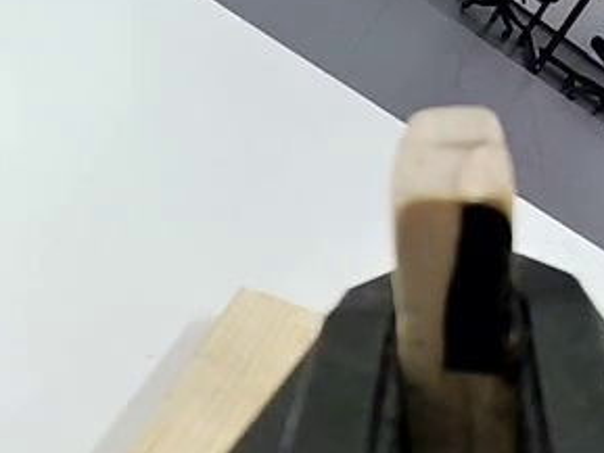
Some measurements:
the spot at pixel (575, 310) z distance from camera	6.7 cm.
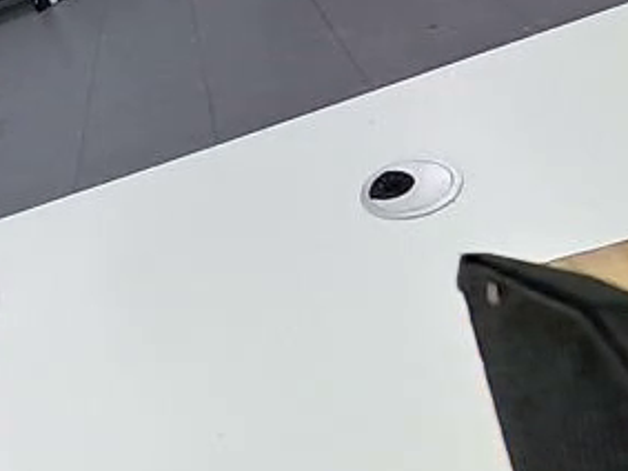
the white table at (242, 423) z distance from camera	32.1 cm.
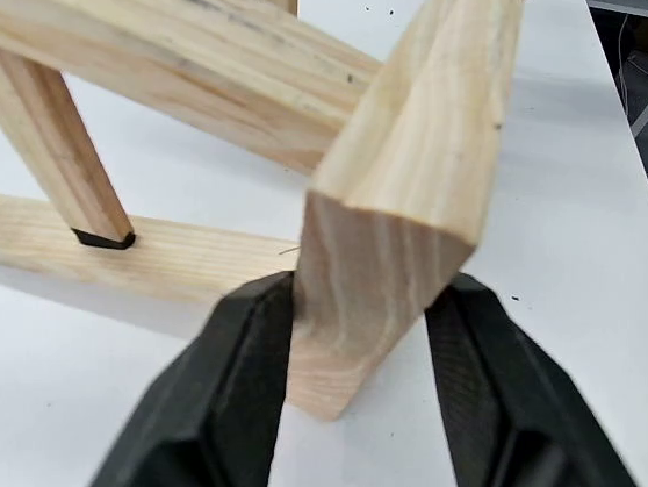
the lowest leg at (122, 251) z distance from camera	19.6 cm.
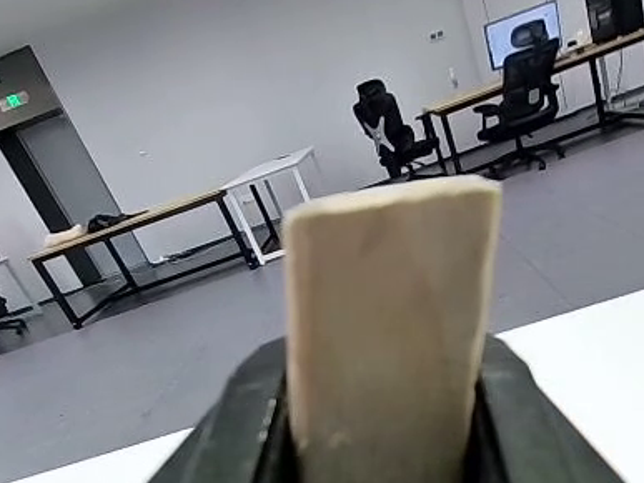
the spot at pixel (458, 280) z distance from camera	5.9 cm.
